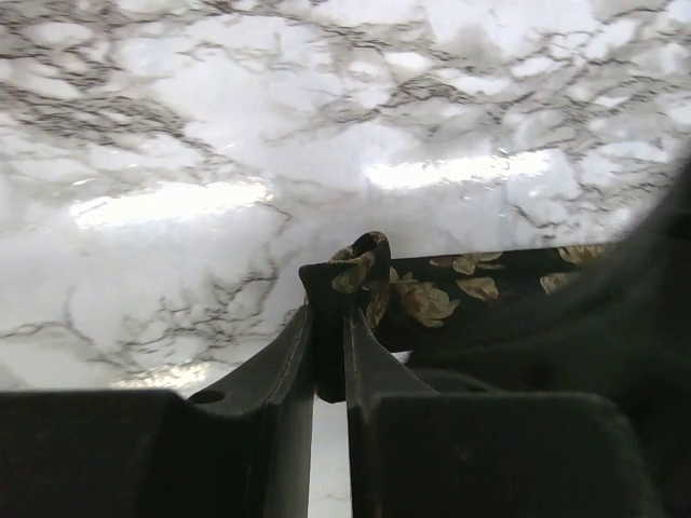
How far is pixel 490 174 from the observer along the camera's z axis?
217mm

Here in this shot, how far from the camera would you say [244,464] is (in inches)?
2.09

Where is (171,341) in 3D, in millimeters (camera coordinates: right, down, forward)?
(-83, 36, 197)

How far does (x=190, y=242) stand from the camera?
0.640ft

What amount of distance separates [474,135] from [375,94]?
0.055 metres

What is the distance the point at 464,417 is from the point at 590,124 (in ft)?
0.797

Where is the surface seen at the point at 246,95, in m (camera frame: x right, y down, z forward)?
(-0.047, -0.078, 0.194)

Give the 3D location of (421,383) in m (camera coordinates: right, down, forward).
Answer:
(0.014, 0.023, 0.080)

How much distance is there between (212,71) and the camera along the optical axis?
190mm

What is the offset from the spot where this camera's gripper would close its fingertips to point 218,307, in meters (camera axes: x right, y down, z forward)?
(-0.055, 0.002, 0.051)

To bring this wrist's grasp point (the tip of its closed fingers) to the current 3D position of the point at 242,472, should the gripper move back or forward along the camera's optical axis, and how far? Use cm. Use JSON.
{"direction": "back", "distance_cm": 9.4}

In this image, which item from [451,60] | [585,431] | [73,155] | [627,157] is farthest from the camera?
[627,157]

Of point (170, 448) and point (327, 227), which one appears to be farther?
point (327, 227)

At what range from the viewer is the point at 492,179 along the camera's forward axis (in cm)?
21.8

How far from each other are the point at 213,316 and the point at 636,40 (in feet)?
0.865

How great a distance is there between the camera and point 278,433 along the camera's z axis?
0.226ft

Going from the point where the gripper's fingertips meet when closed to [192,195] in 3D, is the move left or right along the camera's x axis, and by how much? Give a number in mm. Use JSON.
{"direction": "left", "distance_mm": 65}

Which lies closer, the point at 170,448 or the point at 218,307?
the point at 170,448

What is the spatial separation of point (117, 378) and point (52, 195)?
0.284 feet

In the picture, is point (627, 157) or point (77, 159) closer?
point (77, 159)

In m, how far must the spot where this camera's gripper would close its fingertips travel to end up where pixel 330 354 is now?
0.019

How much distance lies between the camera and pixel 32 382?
18.9 cm

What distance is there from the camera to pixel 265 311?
0.204 m

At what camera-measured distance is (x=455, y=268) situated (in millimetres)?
215

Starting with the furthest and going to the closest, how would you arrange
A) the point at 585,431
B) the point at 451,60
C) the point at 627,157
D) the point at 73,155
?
the point at 627,157 > the point at 451,60 > the point at 73,155 > the point at 585,431

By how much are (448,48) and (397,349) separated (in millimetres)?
151

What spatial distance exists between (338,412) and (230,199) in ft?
0.388
